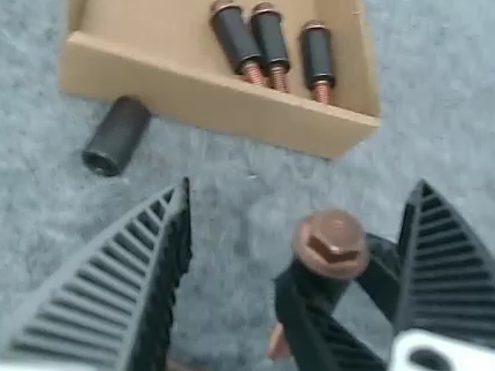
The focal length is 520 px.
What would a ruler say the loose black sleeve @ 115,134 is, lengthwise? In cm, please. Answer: 3.9 centimetres
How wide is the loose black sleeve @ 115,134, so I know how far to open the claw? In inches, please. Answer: 0.8 inches
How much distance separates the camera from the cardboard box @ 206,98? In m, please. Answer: 0.245 metres
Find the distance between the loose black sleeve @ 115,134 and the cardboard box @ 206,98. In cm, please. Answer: 4.5 centimetres
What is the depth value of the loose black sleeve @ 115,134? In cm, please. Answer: 22.8 centimetres
